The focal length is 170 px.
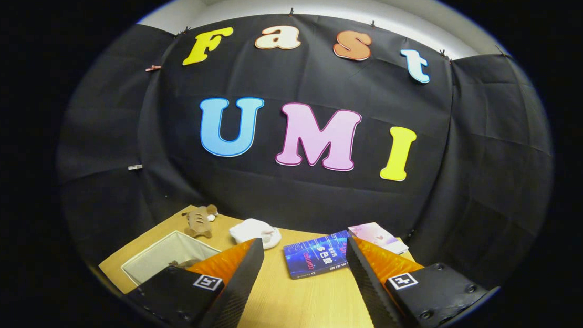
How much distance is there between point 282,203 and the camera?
2.691ft

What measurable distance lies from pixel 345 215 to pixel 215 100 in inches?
36.93

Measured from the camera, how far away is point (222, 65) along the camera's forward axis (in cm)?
71.2

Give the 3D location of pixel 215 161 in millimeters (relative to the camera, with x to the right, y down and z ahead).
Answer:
(-385, -17, 810)

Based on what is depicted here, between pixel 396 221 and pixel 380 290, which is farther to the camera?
pixel 396 221

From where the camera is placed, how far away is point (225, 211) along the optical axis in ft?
2.881

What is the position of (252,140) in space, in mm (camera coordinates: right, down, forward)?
(-180, -123, 770)

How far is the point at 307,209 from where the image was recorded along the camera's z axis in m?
0.817

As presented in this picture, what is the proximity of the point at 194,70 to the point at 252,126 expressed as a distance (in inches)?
22.61

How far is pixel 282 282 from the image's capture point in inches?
16.37

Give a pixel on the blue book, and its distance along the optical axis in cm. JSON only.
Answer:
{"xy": [316, 255], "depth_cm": 49.0}

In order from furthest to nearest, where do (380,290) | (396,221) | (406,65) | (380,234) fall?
(396,221) > (406,65) > (380,234) > (380,290)

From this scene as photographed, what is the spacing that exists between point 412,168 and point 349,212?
437mm

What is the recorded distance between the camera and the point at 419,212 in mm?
811

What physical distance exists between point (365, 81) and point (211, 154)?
849 mm

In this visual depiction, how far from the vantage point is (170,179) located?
0.857m

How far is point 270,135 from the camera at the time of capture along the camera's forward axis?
0.759 m

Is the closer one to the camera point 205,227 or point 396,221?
point 205,227
